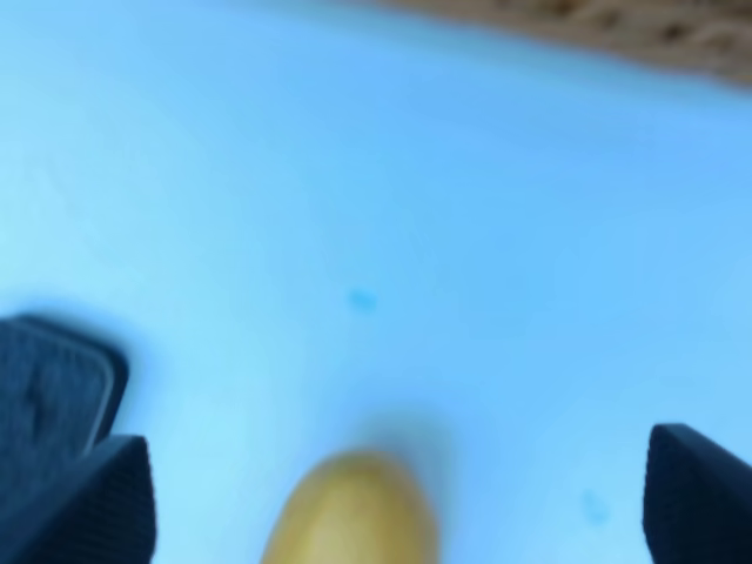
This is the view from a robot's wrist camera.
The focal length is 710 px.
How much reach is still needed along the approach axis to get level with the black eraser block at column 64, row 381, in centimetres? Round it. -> 12 centimetres.
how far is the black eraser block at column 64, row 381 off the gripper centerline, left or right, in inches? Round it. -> 4 inches left.
